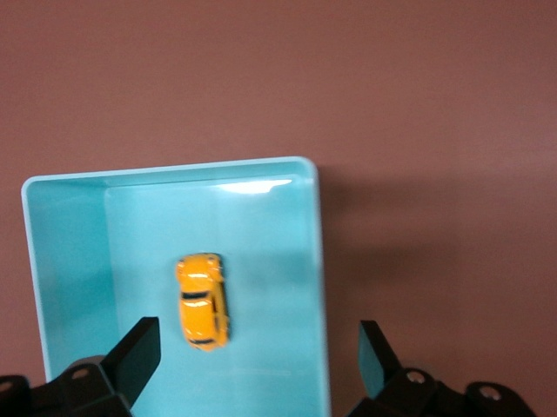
Distance from the surface at column 21, row 30 to the surface at column 470, row 318 (metres)? Reply in plain English.
Answer:
Roughly 0.589 metres.
Camera-to-surface at column 470, row 318 range (metres)? Reply in plain English.
Answer:
Maybe 0.369 metres.
Kindly provide the distance between the surface at column 280, row 96 and the surface at column 286, row 400. (Unit: metres) Reply in plain English.
Answer:
0.343 metres
please estimate depth for the surface at column 21, row 30
(Unit: metres) Reply in plain English.
Answer:
It's about 0.371 metres away.
What's the distance between the surface at column 239, row 247 and the surface at column 393, row 73 (metres)? Reply in plain English.
Answer:
I get 0.249 metres.
please estimate depth for the surface at column 434, row 271
(Unit: metres) Reply in plain English.
Answer:
The surface at column 434, row 271 sits about 0.367 metres away.
What depth does the camera see the surface at column 393, row 73 at (metres)? Reply in plain English.
Answer:
Looks like 0.352 metres.
